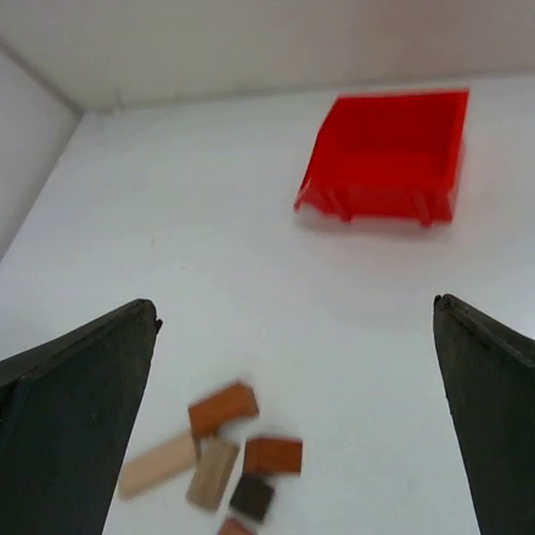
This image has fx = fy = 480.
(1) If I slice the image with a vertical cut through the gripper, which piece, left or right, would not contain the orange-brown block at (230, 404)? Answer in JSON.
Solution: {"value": "right"}
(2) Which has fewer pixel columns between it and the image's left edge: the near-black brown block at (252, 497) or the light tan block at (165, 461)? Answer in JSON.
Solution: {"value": "the light tan block"}
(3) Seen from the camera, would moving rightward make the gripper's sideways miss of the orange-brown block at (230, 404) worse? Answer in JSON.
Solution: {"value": "yes"}
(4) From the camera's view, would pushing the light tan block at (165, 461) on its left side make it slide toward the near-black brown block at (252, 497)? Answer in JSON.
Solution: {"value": "yes"}
